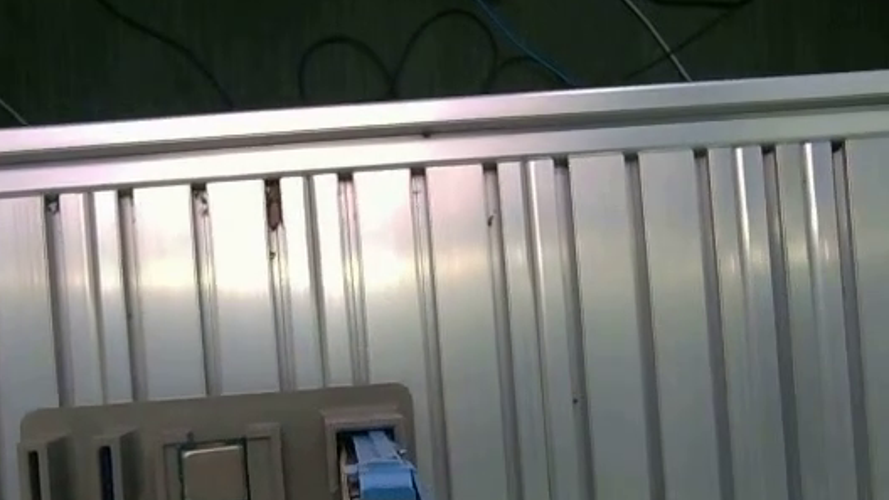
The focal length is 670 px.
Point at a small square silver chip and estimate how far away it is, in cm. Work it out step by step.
Pixel: (216, 477)
Opposite edges: (183, 478), (245, 473)
Span in pixels = sqrt((245 - 183)^2 + (478 - 473)^2) = 62 px
True span: about 3.1 cm
Distance from the camera = focal length * true span / span in pixels = 670 * 3.1 / 62 = 33.5 cm
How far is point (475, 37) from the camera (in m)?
1.21
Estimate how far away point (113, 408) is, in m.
0.35
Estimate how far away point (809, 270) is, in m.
0.37
